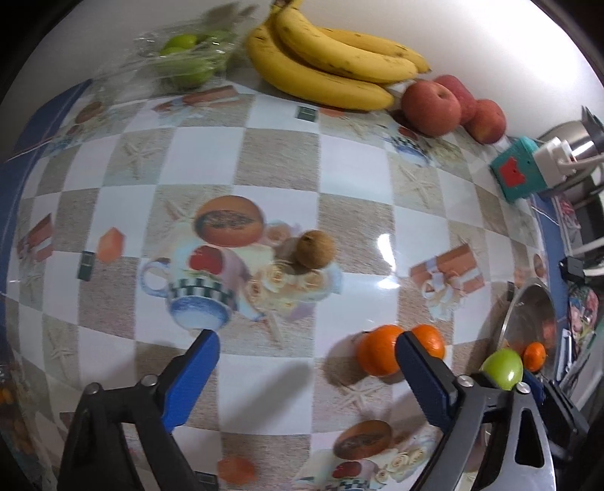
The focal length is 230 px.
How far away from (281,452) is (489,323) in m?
0.24

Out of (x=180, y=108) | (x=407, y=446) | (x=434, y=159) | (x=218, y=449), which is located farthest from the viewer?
(x=434, y=159)

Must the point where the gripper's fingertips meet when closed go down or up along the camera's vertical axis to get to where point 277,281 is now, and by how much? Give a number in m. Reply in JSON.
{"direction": "up", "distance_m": 0.024}

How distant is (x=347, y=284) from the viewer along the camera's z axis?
0.17 m

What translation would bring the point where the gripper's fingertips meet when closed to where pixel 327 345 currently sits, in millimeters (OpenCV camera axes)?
(16, 21, 26)

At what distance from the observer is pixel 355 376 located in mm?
155

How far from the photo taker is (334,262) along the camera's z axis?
0.552ft

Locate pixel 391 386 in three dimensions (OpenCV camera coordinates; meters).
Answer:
(0.068, 0.096, 0.158)

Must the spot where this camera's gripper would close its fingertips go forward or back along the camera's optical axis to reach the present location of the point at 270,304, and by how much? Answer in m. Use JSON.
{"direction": "forward", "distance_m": 0.024}

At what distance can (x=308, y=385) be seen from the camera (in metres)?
0.15

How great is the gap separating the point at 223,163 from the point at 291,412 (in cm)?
19.6

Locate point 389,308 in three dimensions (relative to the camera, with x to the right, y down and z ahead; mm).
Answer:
(64, 33, 170)

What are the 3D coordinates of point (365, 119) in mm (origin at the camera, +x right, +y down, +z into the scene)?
(64, -156, 207)

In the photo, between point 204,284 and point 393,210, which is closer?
point 204,284

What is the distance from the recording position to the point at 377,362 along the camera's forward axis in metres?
0.13

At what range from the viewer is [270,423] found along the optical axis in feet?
0.45

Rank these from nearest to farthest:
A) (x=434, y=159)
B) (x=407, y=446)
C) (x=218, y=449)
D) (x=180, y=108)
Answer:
(x=218, y=449)
(x=407, y=446)
(x=180, y=108)
(x=434, y=159)

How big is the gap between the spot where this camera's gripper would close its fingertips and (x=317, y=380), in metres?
0.05

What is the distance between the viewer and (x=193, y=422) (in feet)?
0.41

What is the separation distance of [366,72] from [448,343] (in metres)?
0.27

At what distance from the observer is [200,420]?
0.13 metres

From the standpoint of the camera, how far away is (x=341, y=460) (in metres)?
0.14

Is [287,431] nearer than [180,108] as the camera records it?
Yes

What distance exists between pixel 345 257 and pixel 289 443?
14.8 cm

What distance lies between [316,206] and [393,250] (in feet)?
0.24

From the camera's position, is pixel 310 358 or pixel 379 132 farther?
pixel 379 132

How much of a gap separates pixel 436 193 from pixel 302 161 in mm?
139
